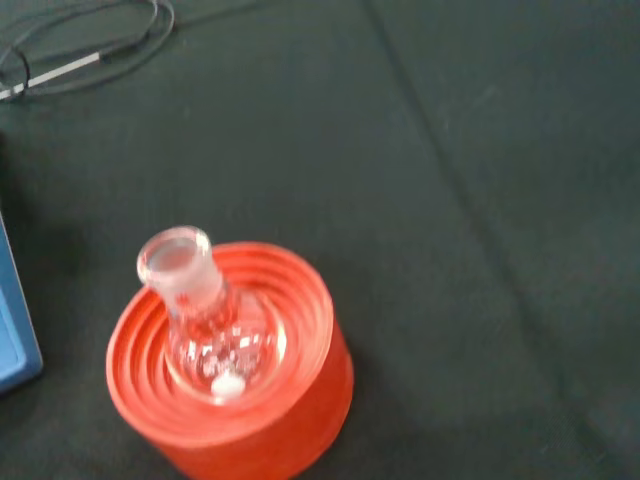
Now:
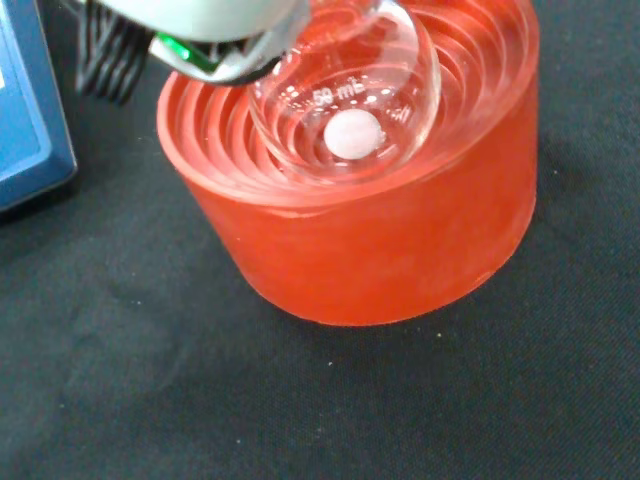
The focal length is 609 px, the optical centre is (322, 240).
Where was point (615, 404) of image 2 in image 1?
out of view
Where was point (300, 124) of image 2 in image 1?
[198, 372]
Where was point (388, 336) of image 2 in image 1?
out of view
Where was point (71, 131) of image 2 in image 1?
[34, 322]
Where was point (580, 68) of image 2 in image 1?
[388, 290]
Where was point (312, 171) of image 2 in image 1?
[206, 402]
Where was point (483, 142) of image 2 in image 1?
[298, 402]
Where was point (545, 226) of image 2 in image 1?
[356, 415]
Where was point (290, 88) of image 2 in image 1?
[191, 350]
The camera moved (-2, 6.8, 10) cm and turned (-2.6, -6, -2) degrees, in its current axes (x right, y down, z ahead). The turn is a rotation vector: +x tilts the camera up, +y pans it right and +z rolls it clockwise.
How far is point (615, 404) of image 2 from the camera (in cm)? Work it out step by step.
In image 1: out of view, so can't triangulate
Estimated depth ≈ 13.2 cm
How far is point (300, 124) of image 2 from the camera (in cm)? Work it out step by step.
In image 1: (198, 372)
Lens distortion: small
With the camera's turn undone = (198, 372) rotated by (2.6, 6, 2) degrees = (260, 338)
Shift in y = 338 - 124 = 214 px
Pixels from centre = 338 - 240 = 98 px
Depth = (focal length × move down - pixels from centre × move ahead) / shift = (609 × 6.8 - 98 × 10) / 214 = (4141.2 - 980) / 214 = 3161.2 / 214 = 14.8 cm
